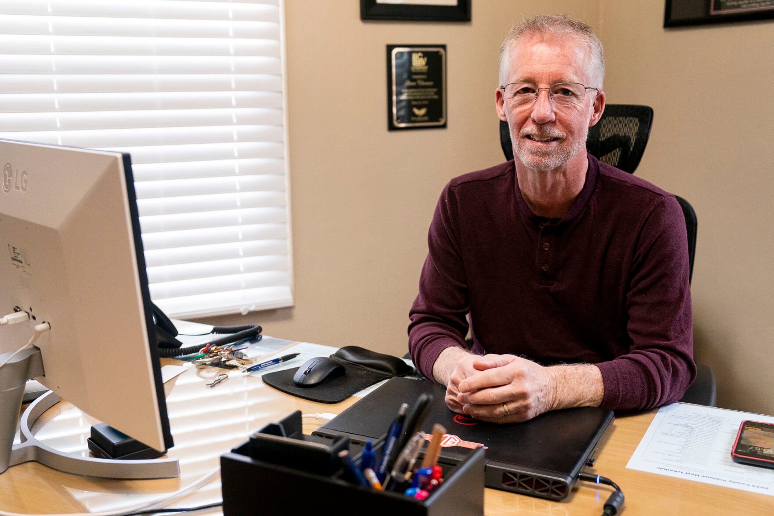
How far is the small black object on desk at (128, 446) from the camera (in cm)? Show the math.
Edge pixels: (91, 426), (157, 457)
Real span across the view ~ 11.3 cm
Span in pixels = sqrt((157 - 91)**2 + (457 - 426)**2) = 73 px
Focal length ~ 700 px
Depth = focal length * real span / span in pixels = 700 * 11.3 / 73 = 108.4 cm
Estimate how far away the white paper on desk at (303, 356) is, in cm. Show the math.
Edge pixels: (243, 373), (327, 346)
Real span across the view ~ 20.4 cm
Span in pixels = sqrt((327 - 243)**2 + (373 - 346)**2) = 88 px
Depth = focal length * real span / span in pixels = 700 * 20.4 / 88 = 162.3 cm
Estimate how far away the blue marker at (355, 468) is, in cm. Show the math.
Edge pixels: (341, 450), (365, 487)
Real span across the view ~ 4.4 cm
Span in pixels = sqrt((365 - 341)**2 + (487 - 450)**2) = 44 px
Depth = focal length * real span / span in pixels = 700 * 4.4 / 44 = 70.0 cm
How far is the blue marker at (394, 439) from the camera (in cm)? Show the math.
Edge pixels: (403, 403), (380, 482)
Real span across the view ~ 8.7 cm
Span in pixels = sqrt((403 - 380)**2 + (482 - 403)**2) = 82 px
Depth = focal length * real span / span in pixels = 700 * 8.7 / 82 = 74.3 cm
